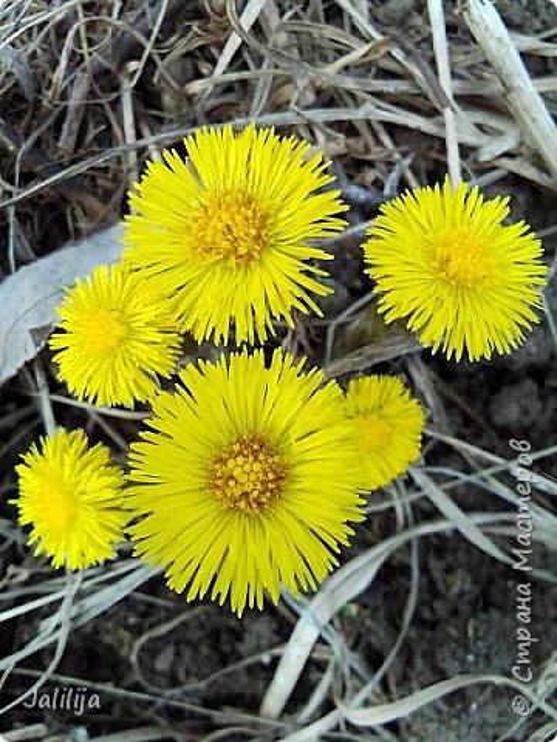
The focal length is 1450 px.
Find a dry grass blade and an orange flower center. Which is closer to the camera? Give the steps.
Dry grass blade: at (334, 603), depth ≈ 19.9 cm
Orange flower center: at (229, 229), depth ≈ 16.9 cm
Compare the depths: 16.9 < 19.9
Closer to the camera: orange flower center
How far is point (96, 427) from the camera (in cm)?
20.2
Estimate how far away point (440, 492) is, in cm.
20.2
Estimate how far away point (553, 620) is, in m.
0.201
